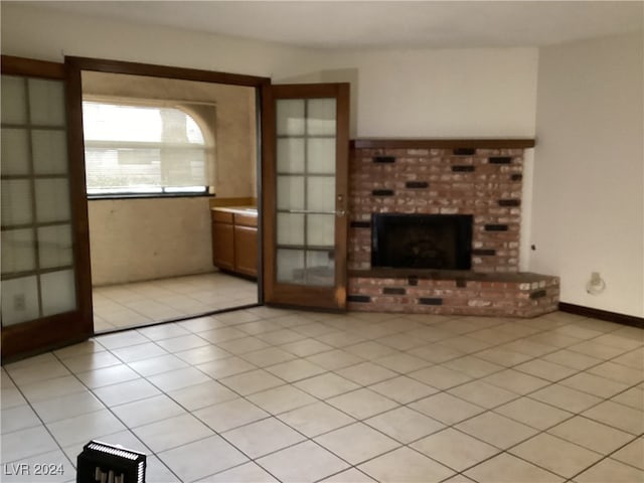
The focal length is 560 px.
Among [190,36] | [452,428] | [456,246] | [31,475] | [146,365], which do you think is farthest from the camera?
[456,246]

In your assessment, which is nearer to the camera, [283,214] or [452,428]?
[452,428]

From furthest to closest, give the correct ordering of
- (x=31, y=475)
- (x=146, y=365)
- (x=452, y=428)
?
(x=146, y=365) > (x=452, y=428) > (x=31, y=475)

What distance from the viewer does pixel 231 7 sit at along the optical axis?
391cm

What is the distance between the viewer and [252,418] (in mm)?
2980

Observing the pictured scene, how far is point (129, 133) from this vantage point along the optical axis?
6.29 metres

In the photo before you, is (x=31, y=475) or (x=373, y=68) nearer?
(x=31, y=475)

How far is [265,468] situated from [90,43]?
3296 millimetres

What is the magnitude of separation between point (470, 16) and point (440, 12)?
0.27 m

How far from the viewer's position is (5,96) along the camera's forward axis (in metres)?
3.71

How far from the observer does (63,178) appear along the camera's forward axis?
13.4 feet

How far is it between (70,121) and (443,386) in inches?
124

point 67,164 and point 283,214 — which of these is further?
point 283,214

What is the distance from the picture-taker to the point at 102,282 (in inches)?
249

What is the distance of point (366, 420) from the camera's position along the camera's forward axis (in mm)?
2967

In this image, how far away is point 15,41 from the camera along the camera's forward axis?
3816 millimetres

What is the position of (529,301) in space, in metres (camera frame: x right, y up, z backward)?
(1.84, -0.53, -4.95)

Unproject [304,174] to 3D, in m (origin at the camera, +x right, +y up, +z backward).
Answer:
(-0.16, 0.62, -5.16)

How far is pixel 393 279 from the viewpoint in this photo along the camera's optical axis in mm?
5109

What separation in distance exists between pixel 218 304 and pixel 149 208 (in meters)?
1.76

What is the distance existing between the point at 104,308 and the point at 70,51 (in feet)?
7.88

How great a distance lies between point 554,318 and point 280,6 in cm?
347

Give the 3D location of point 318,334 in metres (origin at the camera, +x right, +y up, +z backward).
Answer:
(-0.03, -0.74, -4.45)
